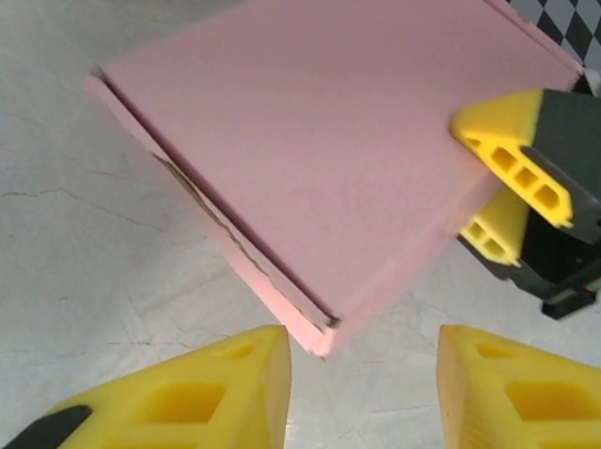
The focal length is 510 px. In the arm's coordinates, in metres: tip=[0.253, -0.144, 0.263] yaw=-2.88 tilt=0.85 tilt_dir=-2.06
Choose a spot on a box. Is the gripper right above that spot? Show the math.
Box: at (329, 110)
Where the gripper would land: (102, 269)
Error right in the picture ≈ 0.054 m
Error up in the picture ≈ 0.070 m
Picture right, in the arm's axes = (cos(yaw), sin(yaw)) = (cos(-2.88), sin(-2.88)) = (-0.966, -0.259)
Picture up, in the arm's axes = (-sin(yaw), cos(yaw)) = (0.259, -0.966)
Move = error right × picture right + error up × picture up = 0.054 × (-0.966, -0.259) + 0.070 × (0.259, -0.966) = (-0.034, -0.082) m
New position = tip + move = (0.253, -0.144) + (-0.034, -0.082) = (0.219, -0.226) m
Distance to move = √((-0.034)² + (-0.082)²) = 0.089 m
Lined up (within 0.02 m)? 0.089 ≥ 0.02, so no
